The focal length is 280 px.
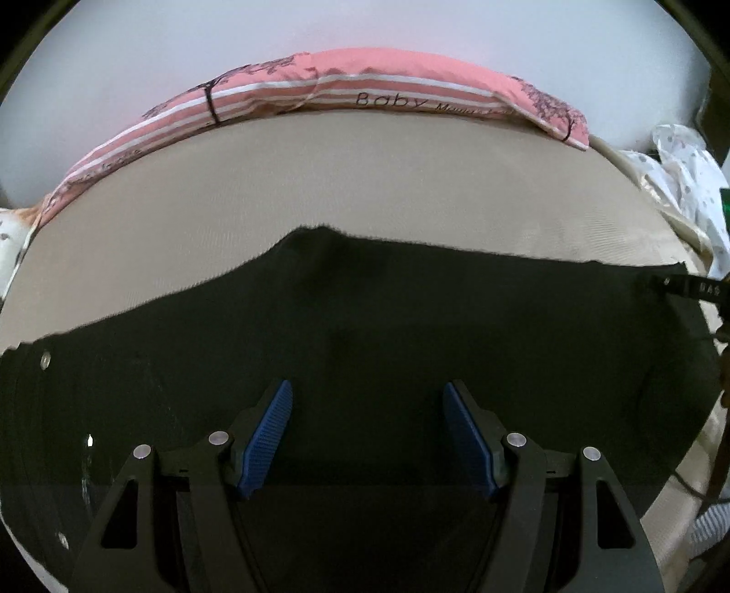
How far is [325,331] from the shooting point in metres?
0.131

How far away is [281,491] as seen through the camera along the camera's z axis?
0.099 meters

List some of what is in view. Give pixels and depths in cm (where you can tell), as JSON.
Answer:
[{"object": "black pants", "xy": [411, 356], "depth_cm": 13.0}, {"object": "peak", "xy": [320, 231]}, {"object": "bed", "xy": [365, 192], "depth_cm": 21.3}]

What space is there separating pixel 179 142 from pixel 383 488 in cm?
41.8

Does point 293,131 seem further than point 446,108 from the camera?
No

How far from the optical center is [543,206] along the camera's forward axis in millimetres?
236

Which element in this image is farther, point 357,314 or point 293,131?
point 293,131

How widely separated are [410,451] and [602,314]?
0.167m

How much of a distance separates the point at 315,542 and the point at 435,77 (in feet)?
1.475

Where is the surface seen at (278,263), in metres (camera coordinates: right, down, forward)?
(-0.047, -0.025, 0.147)

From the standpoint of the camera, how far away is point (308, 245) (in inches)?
5.94

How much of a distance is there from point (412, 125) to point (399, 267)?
247 millimetres

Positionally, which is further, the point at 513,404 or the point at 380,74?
the point at 380,74

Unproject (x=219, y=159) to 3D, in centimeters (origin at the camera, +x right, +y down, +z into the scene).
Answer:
(-15.2, -15.5, 23.4)

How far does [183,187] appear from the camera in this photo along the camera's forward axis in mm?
212

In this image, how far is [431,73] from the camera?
26.2 cm

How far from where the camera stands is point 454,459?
109 mm

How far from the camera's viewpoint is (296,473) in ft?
0.338
